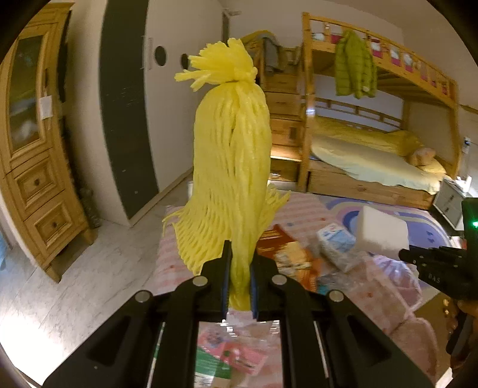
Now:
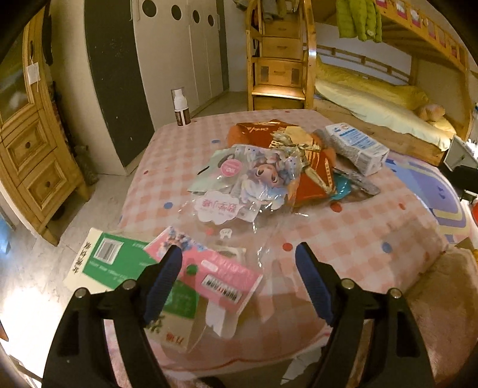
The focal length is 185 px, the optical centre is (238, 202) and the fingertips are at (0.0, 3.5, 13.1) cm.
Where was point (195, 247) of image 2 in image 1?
[227, 340]
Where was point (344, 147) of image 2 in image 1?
[329, 252]
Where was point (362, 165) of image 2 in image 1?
[342, 266]
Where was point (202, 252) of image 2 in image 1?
[232, 343]
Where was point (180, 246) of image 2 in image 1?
[217, 339]
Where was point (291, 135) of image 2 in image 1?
[290, 255]
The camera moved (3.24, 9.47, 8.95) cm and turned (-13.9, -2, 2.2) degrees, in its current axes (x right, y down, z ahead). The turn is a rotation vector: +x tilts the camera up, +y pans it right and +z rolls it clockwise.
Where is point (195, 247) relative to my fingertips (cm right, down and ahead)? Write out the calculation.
Same point in image 1: (227, 340)
Lens distortion: significant, but it mostly cancels in the depth
Without the rotation = (227, 340) rotated by (13.9, 2, -2.2) degrees = (238, 280)
Disparity in x = 238 - 195 = 43 px
Pixels from centre = 238 - 238 = 0 px
Depth = (focal length × move right - pixels from centre × move ahead) / disparity = (185 × 3.24 - 0 × 8.95) / 43 = (599.4 - 0) / 43 = 599.4 / 43 = 13.9 cm
Right of the camera ≈ -3.4 cm
Down from the camera ≈ 3.5 cm
From the fingertips = (right, down, depth) - fingertips = (-3.4, 3.5, 13.9) - (0.0, 3.5, 13.1) = (-3.4, 0.0, 0.8) cm
Between the fingers? maybe
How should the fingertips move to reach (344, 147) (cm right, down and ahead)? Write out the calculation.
Same point in image 1: (329, 252)
Lens distortion: too large to triangulate
Depth by eye ≈ 23.6 cm
Right of the camera ≈ 15.8 cm
Down from the camera ≈ -8.2 cm
From the fingertips = (right, down, depth) - fingertips = (15.8, -8.2, 23.6) - (0.0, 3.5, 13.1) = (15.8, -11.7, 10.5) cm
Between the fingers? no
